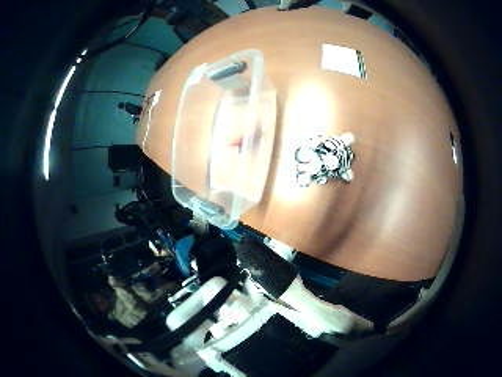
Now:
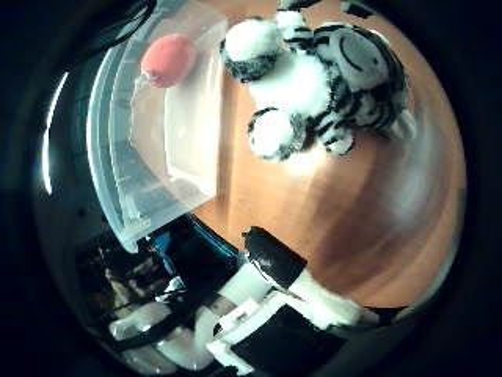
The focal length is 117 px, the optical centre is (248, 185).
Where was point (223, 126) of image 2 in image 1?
[271, 165]
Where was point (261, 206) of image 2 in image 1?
[287, 205]
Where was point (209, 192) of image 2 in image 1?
[255, 199]
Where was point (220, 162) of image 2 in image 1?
[266, 183]
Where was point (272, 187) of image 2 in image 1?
[294, 196]
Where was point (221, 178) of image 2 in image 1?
[265, 191]
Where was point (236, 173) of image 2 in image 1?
[275, 189]
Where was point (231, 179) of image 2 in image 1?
[272, 192]
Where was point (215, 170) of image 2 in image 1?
[263, 187]
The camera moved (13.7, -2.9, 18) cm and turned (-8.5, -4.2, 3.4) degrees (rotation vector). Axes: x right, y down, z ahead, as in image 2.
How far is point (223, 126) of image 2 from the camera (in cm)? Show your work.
In image 1: (271, 165)
Lens distortion: small
Corrected for the turn = (271, 165) rotated by (8.5, 4.2, -3.4) degrees = (279, 144)
Disparity in x = 279 − 223 = 56 px
Pixels from centre = 279 − 248 = 31 px
Depth = (focal length × move right − pixels from centre × move ahead) / disparity = (117 × 13.7 − 31 × 18) / 56 = (1602.9 − 558) / 56 = 1044.9 / 56 = 18.7 cm
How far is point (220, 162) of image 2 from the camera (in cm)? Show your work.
In image 1: (266, 183)
Lens distortion: small
Corrected for the turn = (266, 183) rotated by (8.5, 4.2, -3.4) degrees = (275, 164)
Disparity in x = 275 − 220 = 55 px
Pixels from centre = 275 − 248 = 27 px
Depth = (focal length × move right − pixels from centre × move ahead) / disparity = (117 × 13.7 − 27 × 18) / 55 = (1602.9 − 486) / 55 = 1116.9 / 55 = 20.3 cm
